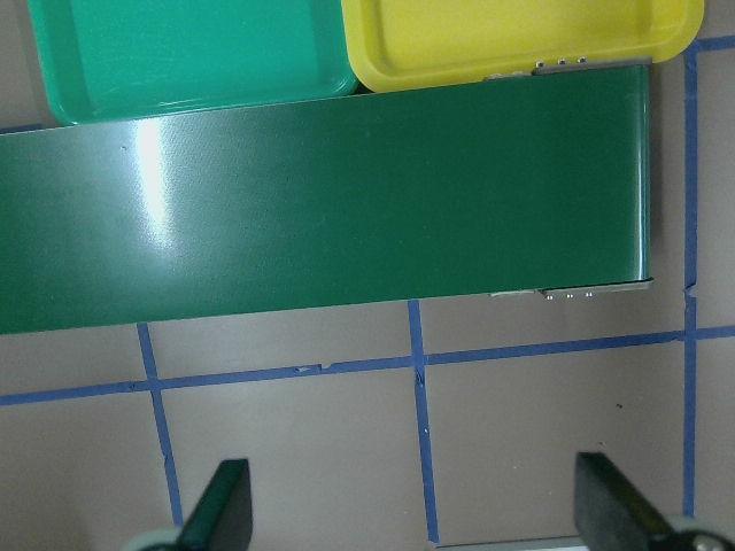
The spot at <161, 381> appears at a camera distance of 49.8 centimeters.
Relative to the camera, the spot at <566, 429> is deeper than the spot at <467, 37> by 6.4 centimeters.
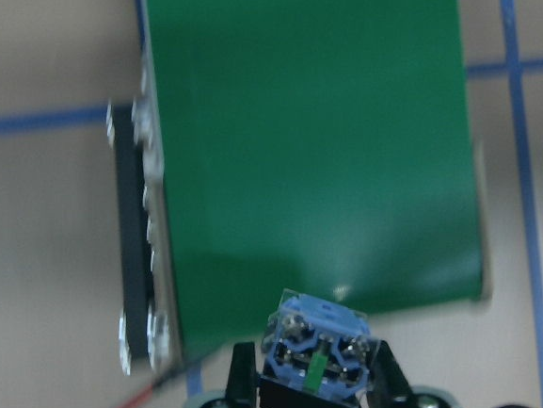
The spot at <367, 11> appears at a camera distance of 20.4 centimeters.
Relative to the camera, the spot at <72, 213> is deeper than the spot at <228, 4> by 6.7 centimeters.
